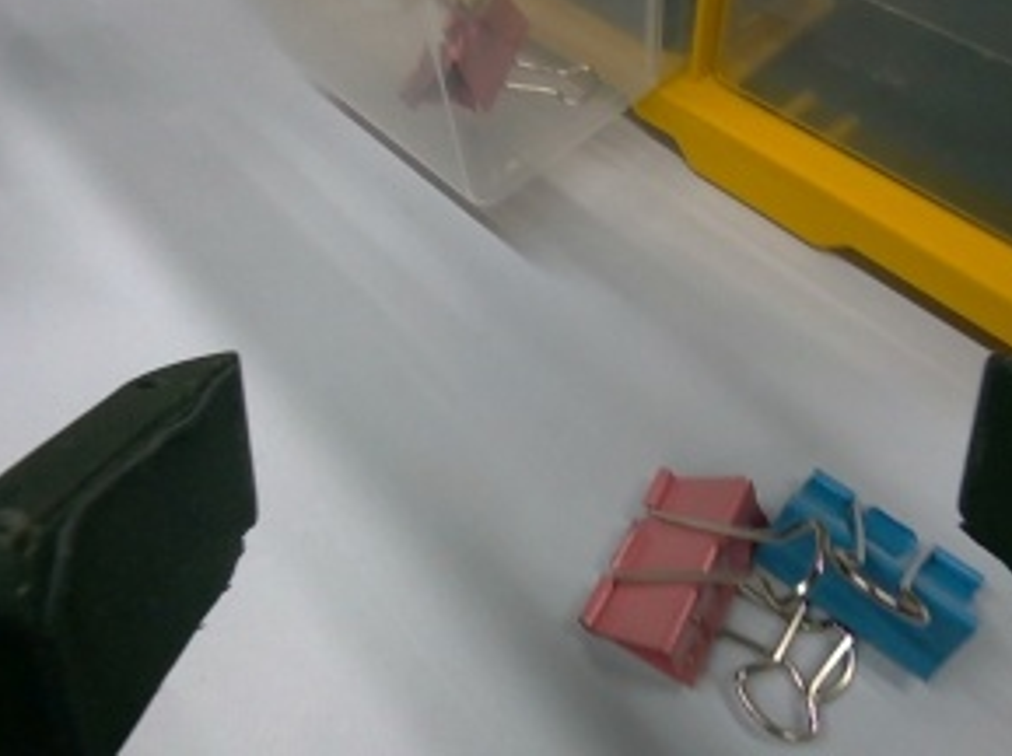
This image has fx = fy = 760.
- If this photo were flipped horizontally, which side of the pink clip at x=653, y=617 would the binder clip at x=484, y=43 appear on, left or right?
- Right.
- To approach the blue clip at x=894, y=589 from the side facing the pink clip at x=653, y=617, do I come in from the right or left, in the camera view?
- Left.
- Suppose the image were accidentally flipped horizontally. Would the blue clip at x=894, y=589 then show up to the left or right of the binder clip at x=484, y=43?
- Left.
